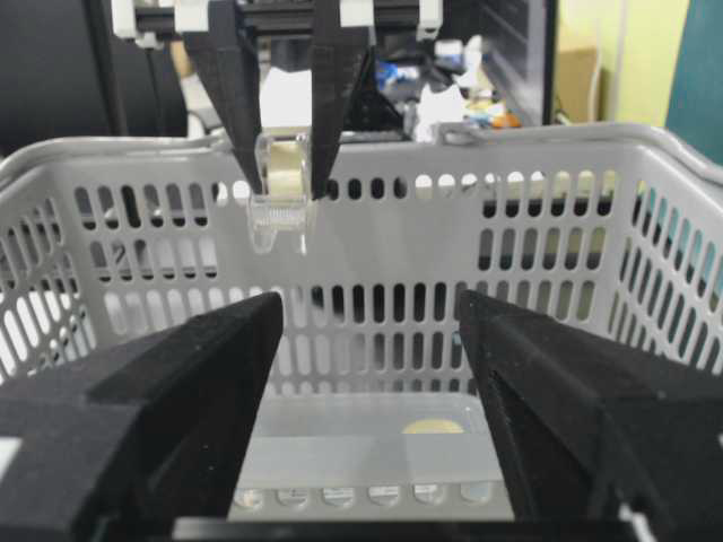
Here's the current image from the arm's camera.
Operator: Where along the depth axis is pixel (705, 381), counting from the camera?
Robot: 9.1 centimetres, roughly.
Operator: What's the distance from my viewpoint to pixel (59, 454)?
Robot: Pixel (59, 454) sits about 7.9 centimetres away.
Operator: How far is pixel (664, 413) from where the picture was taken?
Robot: Pixel (664, 413) sits about 8.2 centimetres away.
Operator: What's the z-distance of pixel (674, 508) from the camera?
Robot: The depth is 7.2 centimetres.
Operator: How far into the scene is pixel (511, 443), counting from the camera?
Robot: I'd say 12.4 centimetres.
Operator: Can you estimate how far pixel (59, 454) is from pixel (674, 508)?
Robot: About 6.4 centimetres apart.
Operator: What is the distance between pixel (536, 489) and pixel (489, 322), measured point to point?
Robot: Around 3.0 centimetres.
